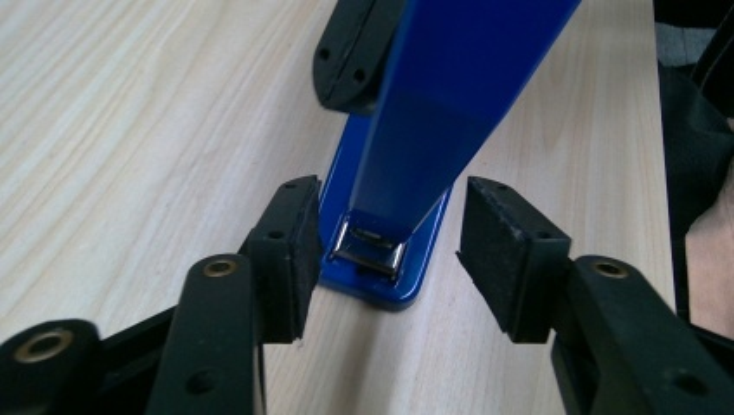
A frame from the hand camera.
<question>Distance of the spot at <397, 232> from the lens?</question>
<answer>0.133 metres</answer>
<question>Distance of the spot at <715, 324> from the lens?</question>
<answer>0.165 metres</answer>
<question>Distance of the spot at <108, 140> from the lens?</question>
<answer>0.164 metres</answer>
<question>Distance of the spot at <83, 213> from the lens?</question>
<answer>0.150 metres</answer>
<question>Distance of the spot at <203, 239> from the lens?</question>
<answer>0.152 metres</answer>
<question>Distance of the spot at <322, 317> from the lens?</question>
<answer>0.145 metres</answer>
